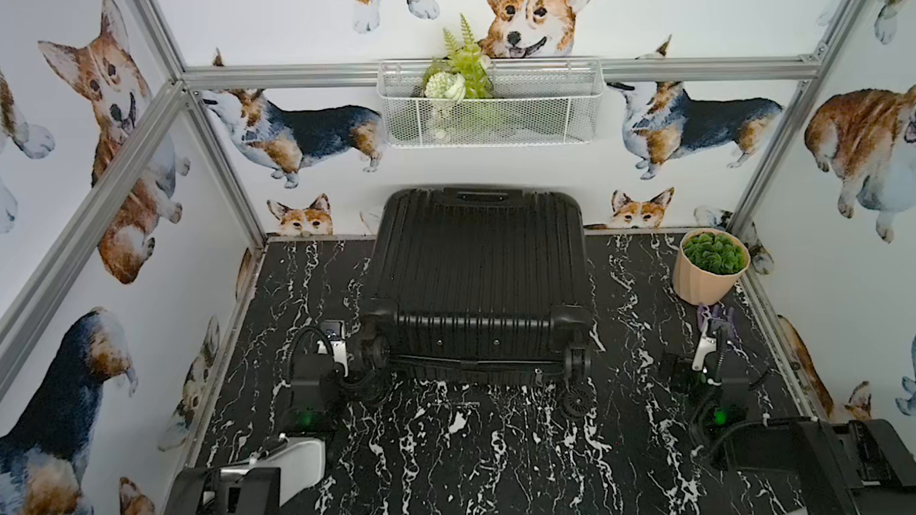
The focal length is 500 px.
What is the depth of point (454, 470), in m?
0.876
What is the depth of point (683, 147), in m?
1.119
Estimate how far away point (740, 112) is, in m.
1.044
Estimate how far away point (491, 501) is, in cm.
83.9
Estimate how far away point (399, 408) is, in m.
0.952
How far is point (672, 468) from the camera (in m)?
0.877
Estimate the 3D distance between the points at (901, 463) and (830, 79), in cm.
76.4
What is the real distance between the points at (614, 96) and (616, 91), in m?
0.009
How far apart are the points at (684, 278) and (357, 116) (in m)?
0.762
